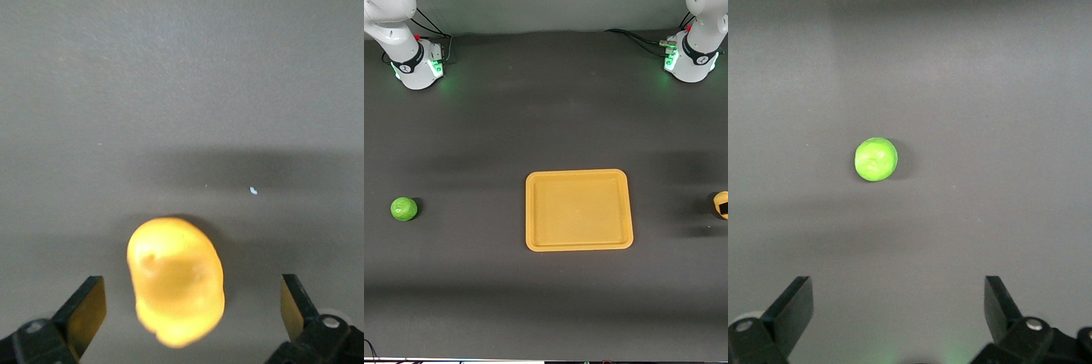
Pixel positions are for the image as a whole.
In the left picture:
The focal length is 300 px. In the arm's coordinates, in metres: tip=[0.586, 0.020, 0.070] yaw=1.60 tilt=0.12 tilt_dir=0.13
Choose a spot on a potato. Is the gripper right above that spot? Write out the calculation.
Potato: pixel (174, 281)
Where the gripper would land: (197, 259)
Error right in the image ≈ -0.015 m
Error up in the image ≈ -0.014 m
Image right, in the arm's axes = (cos(yaw), sin(yaw)) = (cos(1.60), sin(1.60)) = (-0.029, 1.000)
Image up, in the arm's axes = (-sin(yaw), cos(yaw)) = (-1.000, -0.029)
Move = error right × image right + error up × image up = -0.015 × (-0.029, 1.000) + (-0.014) × (-1.000, -0.029) = (0.014, -0.015) m
New position = tip + move = (0.586, 0.020) + (0.014, -0.015) = (0.600, 0.005) m
Distance to move = √(0.014² + (-0.015)²) = 0.021 m
Lined up (within 0.02 m)? 0.021 ≥ 0.02, so no
